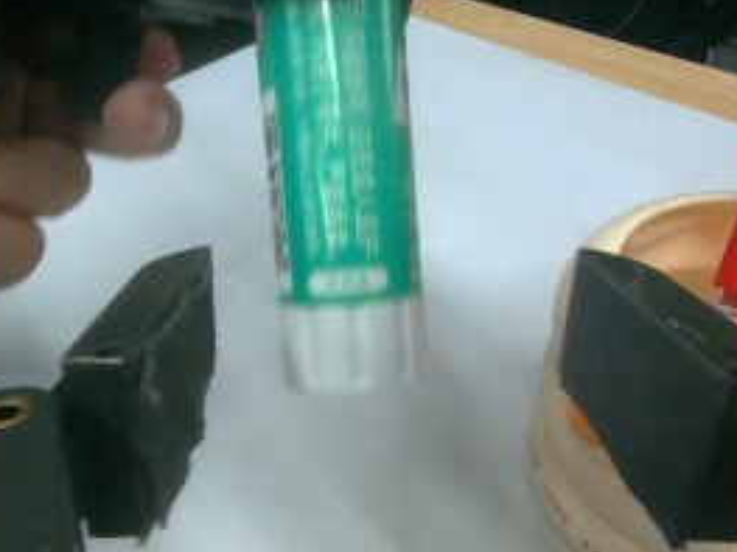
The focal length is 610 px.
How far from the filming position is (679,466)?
0.077m

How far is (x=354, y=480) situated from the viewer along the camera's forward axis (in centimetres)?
23.6

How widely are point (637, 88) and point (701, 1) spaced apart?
136.4 cm

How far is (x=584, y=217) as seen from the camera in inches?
13.13

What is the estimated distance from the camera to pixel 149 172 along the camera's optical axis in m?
0.393

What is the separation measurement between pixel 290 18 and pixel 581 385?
0.073 metres

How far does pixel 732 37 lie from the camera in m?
1.734

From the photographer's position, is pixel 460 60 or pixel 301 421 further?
pixel 460 60

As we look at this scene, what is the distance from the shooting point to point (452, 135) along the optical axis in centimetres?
39.8

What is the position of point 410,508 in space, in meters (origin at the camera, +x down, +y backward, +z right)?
(0.085, -0.227, 0.015)

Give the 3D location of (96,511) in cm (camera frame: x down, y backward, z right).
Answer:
(2.8, -7.0, -3.2)

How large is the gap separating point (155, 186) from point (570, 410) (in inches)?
11.62

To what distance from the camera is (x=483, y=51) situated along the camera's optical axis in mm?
475

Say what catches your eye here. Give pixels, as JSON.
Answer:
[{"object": "cream tape roll", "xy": [637, 514]}]

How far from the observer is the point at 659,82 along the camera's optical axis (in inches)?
18.14

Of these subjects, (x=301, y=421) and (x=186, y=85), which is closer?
(x=301, y=421)

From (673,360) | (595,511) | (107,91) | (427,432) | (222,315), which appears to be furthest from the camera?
(222,315)

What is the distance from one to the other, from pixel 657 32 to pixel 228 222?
143.5cm
